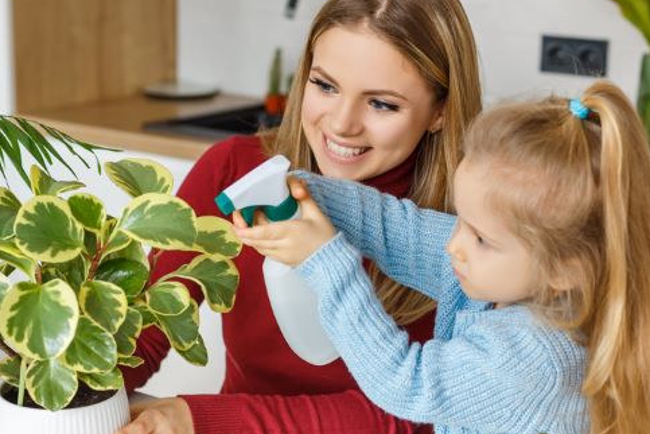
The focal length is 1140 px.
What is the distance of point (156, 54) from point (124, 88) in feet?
0.48

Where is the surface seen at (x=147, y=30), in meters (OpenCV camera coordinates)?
(-0.47, -0.49, 3.01)

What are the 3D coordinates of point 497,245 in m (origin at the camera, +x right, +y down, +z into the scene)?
(0.17, 0.03, 1.16)

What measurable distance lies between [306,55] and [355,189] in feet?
0.92

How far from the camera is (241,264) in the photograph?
157cm

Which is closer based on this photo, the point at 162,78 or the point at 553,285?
the point at 553,285

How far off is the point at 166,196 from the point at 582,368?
46 centimetres

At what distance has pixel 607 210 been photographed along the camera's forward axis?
3.68 ft

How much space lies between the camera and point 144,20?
118 inches

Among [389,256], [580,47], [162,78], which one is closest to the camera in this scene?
[389,256]

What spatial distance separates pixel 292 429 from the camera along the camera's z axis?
1222 millimetres

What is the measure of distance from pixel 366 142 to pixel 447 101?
0.38ft

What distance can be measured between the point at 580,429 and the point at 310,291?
32cm

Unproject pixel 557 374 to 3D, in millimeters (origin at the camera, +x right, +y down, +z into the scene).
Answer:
(231, 156, 1139)

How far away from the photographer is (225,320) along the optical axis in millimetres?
1586

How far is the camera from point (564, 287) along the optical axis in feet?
3.79

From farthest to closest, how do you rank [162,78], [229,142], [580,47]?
[162,78] → [580,47] → [229,142]

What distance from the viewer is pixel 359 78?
1.41 metres

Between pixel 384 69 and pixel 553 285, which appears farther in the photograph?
pixel 384 69

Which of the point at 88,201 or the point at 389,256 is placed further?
the point at 389,256

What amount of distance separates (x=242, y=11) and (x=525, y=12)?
799 millimetres

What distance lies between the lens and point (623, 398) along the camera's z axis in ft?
3.78

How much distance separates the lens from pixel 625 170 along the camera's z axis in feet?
3.67
